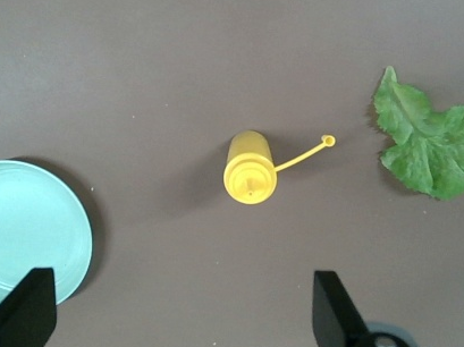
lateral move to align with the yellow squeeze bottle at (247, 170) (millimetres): right: 39
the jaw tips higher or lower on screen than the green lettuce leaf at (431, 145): lower
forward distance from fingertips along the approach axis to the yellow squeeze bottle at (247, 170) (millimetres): 218
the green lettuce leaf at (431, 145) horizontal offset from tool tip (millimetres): right: 265
